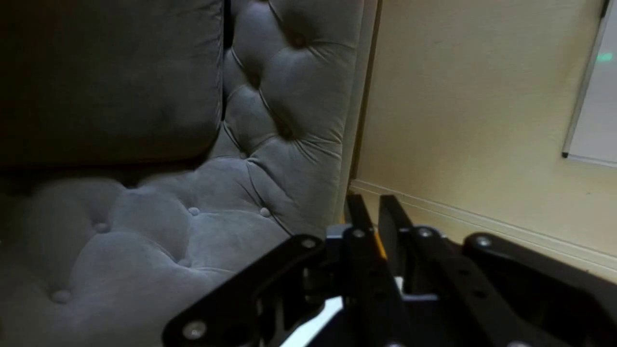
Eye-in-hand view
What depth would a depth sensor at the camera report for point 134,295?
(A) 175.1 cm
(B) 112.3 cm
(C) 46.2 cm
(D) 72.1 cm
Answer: C
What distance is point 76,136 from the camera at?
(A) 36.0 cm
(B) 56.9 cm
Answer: B
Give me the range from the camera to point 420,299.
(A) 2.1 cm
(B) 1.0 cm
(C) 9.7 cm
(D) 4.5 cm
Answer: C
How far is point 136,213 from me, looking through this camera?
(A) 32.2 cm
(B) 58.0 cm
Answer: B
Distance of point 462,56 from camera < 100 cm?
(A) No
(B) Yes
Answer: A
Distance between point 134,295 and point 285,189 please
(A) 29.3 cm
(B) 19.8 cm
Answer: A
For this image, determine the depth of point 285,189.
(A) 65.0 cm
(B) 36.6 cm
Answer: A
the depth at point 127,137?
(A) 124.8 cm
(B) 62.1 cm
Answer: B
